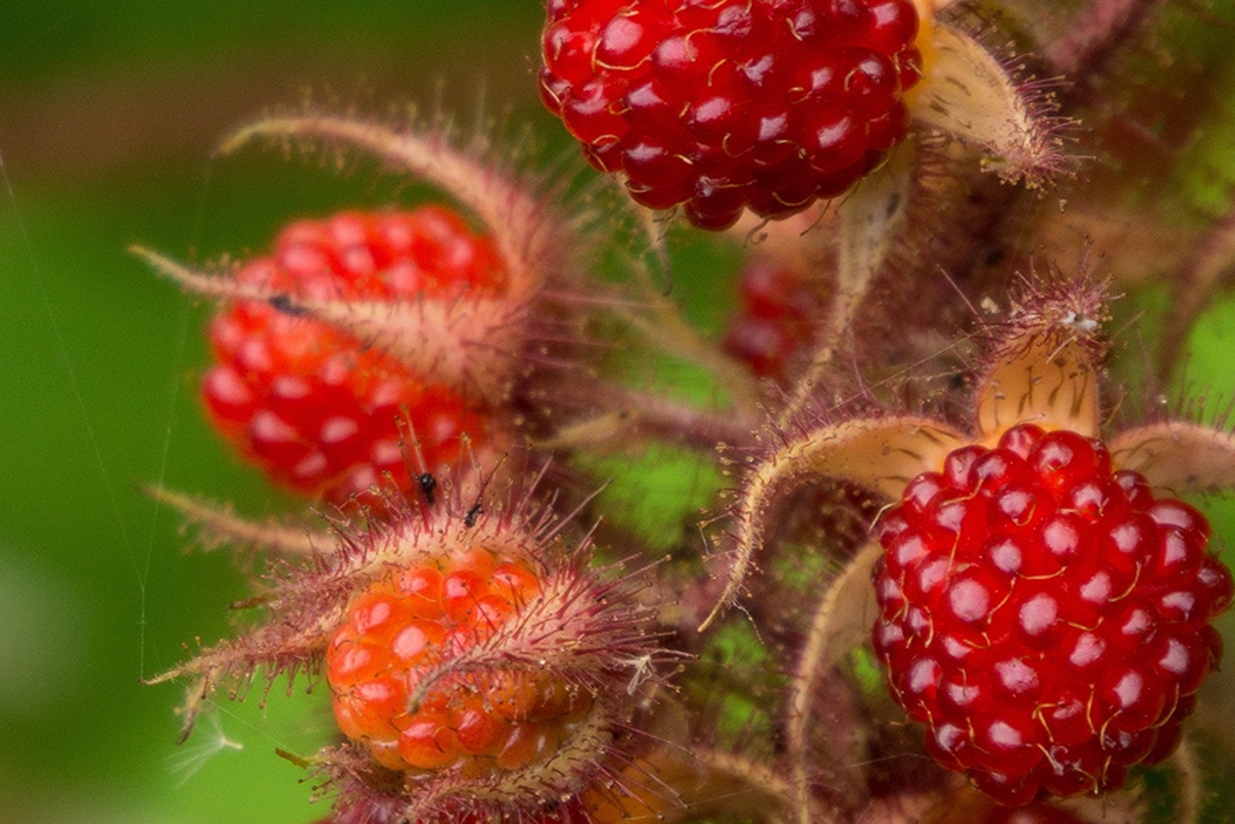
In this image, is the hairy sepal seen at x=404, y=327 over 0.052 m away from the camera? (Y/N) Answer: Y
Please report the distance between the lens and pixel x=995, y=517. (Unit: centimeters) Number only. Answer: 6.5
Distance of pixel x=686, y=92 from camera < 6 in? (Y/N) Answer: Y
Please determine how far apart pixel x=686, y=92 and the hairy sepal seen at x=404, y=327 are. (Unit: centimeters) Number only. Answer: 1.5
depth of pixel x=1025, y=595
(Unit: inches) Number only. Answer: 2.5
